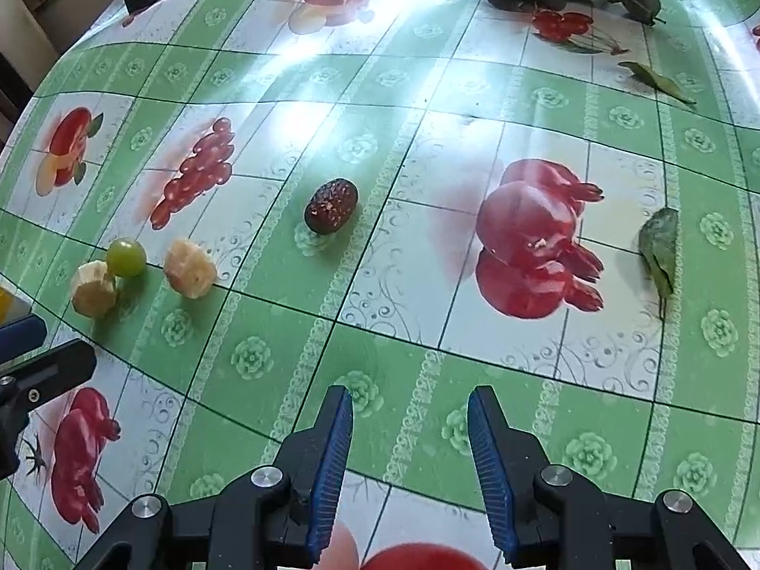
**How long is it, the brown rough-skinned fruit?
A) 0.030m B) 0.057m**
A) 0.030m

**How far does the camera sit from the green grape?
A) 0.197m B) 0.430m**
A) 0.197m

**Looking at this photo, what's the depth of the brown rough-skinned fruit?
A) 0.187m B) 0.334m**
A) 0.187m

